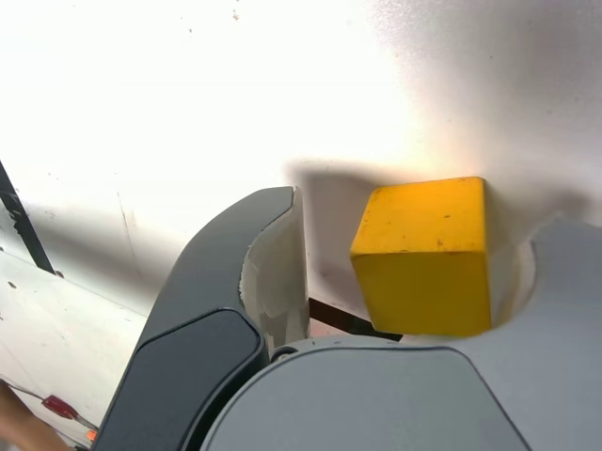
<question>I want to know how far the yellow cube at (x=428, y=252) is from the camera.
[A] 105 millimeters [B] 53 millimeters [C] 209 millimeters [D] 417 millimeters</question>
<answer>A</answer>
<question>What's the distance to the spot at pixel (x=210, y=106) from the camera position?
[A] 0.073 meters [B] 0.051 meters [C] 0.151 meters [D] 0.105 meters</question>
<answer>C</answer>
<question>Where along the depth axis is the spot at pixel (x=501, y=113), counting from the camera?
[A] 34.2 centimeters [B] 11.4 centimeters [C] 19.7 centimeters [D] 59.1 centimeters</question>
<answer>B</answer>
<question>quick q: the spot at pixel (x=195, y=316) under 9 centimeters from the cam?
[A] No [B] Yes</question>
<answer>B</answer>
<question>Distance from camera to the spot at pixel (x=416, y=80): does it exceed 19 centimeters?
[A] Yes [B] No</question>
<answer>B</answer>
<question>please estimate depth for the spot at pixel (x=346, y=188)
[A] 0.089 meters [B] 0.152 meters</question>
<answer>B</answer>
